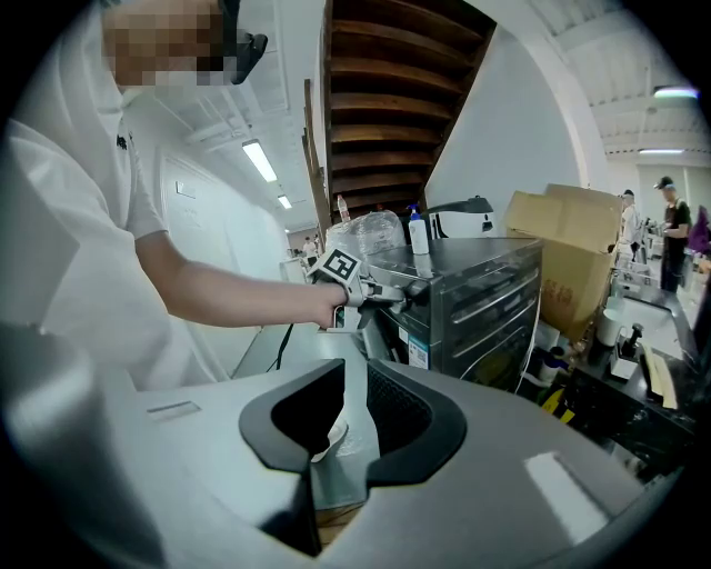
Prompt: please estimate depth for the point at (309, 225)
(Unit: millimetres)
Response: 4112 mm

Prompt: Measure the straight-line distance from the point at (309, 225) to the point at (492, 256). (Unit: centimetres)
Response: 428.5 cm

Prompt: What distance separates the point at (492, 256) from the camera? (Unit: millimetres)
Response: 330 mm

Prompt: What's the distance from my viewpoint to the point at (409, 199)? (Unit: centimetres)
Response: 208.9 cm

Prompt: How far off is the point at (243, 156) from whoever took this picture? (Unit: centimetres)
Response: 187.9 cm

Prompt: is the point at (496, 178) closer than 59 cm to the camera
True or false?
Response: false

